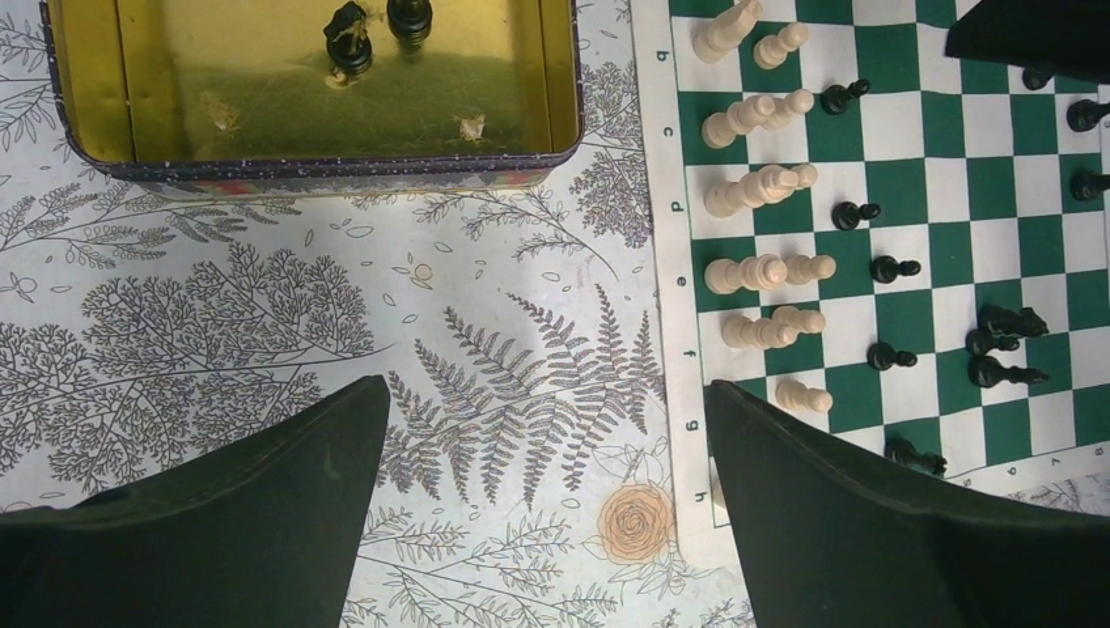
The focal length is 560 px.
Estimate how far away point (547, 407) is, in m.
0.266
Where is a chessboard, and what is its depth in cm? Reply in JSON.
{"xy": [953, 147], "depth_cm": 32.3}
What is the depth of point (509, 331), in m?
0.260
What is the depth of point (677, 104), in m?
0.278
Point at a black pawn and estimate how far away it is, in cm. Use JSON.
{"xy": [838, 97], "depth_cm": 29.4}
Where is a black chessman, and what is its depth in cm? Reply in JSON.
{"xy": [988, 373], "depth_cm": 32.4}
